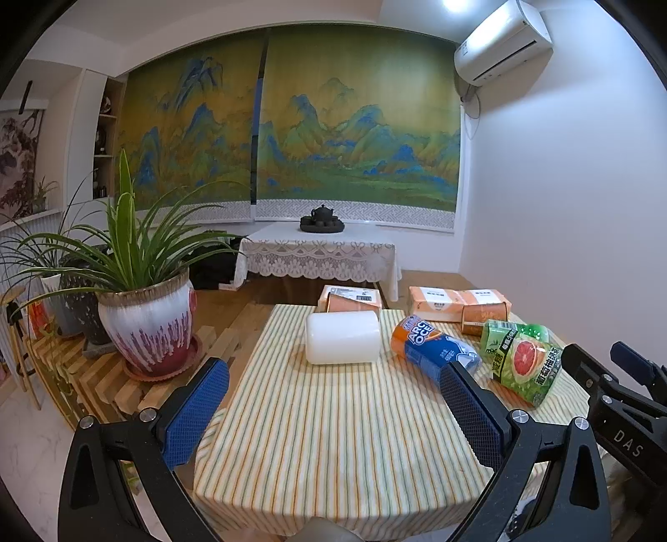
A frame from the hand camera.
Question: Tell me the distance from the viewpoint to the potted plant located at (146,317). (Unit: cm) Answer in a sentence.
Answer: Seen from the camera, the potted plant located at (146,317) lies at a depth of 25.4 centimetres.

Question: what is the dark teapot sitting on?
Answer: a round dark tray or stand

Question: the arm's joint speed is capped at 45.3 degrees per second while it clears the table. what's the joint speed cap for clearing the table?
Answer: 45.3 degrees per second

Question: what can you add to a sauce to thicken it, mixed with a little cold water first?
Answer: cornstarch

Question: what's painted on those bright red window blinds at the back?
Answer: the blinds are actually a golden green, with blue and green mountains on them.

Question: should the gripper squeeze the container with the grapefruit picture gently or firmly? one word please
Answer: gently

